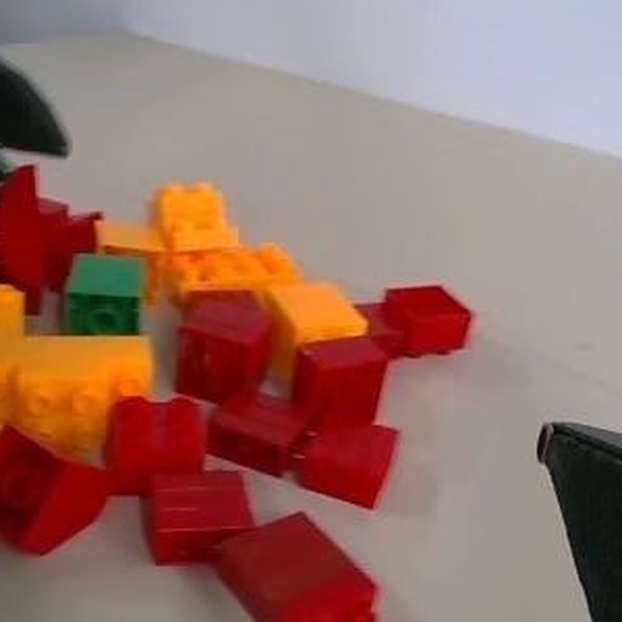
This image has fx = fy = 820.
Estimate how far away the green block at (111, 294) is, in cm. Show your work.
Actual span ≈ 3.1 cm
Edge pixels: (65, 294), (142, 294)
Span in pixels = 142 - 65 = 77 px
Depth = focal length * actual span / span in pixels = 820 * 3.1 / 77 = 33.0 cm
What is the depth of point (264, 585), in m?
0.229
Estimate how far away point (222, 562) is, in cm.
24.3
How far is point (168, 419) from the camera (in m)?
0.283
